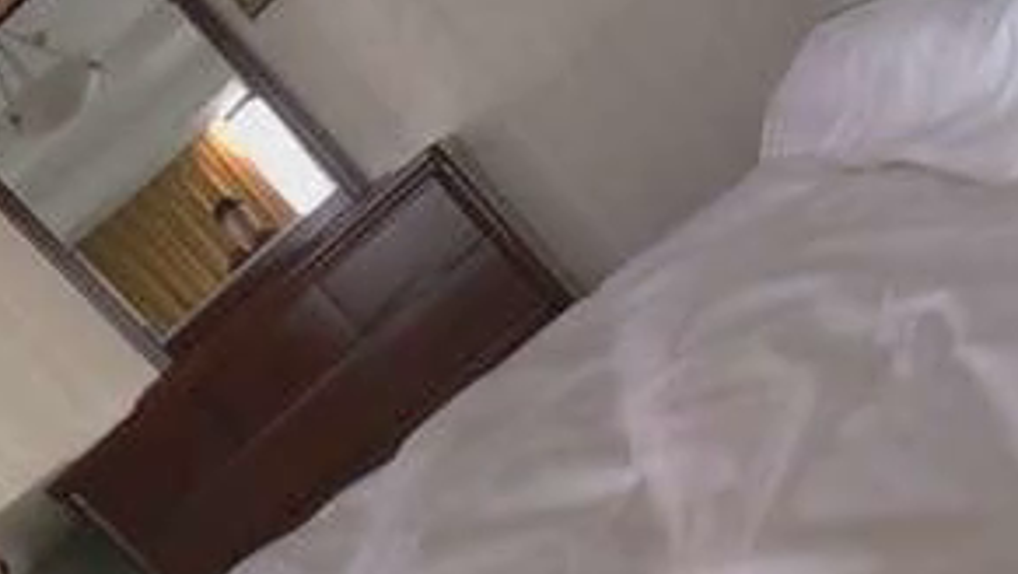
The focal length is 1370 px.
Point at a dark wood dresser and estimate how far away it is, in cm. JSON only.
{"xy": [302, 376], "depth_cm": 304.5}
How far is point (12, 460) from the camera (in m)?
3.467
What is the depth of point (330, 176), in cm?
332.9
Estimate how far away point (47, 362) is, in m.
3.415
